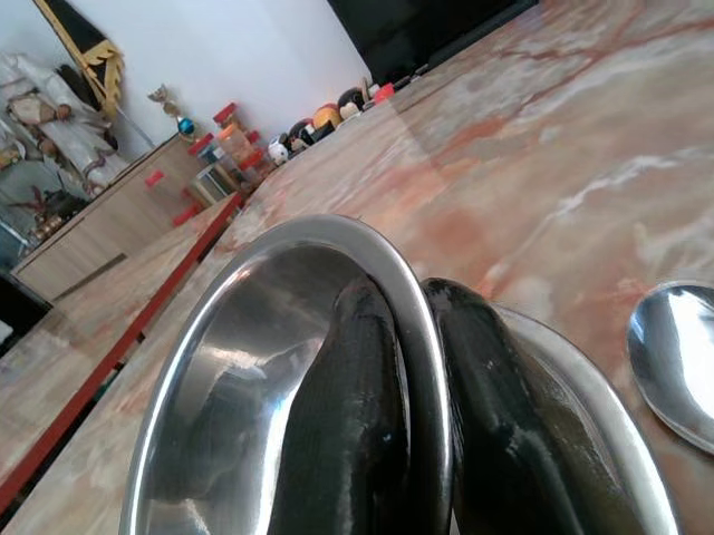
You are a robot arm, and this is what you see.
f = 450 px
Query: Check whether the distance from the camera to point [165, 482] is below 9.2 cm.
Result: no
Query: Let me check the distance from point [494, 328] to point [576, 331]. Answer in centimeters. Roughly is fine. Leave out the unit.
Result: 14
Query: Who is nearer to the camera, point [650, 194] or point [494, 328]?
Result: point [494, 328]
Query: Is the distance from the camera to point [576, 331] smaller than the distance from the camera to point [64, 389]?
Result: yes
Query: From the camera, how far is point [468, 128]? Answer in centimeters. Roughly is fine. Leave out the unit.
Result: 45
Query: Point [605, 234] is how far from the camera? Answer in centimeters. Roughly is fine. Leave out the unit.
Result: 23
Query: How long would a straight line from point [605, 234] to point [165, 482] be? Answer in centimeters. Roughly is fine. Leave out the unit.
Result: 22
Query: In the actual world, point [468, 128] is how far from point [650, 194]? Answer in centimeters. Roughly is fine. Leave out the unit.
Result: 24
